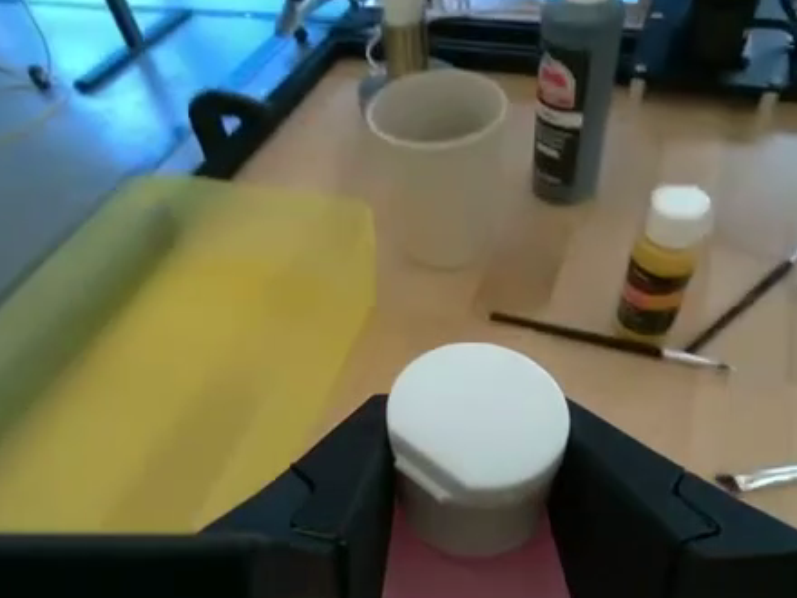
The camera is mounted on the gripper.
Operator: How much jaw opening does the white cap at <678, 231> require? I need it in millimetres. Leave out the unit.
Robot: 28
